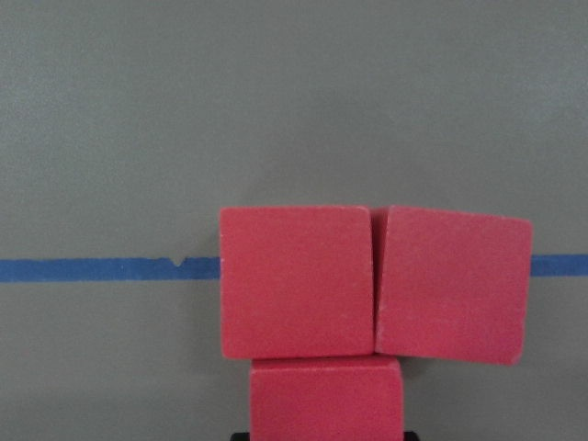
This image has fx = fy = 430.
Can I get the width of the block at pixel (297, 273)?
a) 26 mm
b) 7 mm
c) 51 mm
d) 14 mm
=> c)
